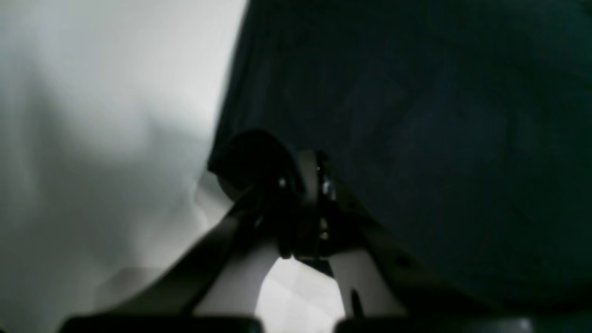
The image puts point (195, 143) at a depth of 8.1 inches.
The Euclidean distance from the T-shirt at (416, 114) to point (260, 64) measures 5.6 inches.
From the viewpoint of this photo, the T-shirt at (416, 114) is 8.5 inches away.
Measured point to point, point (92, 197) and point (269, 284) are 6.1 inches apart.
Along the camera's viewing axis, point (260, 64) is 8.8 inches out.
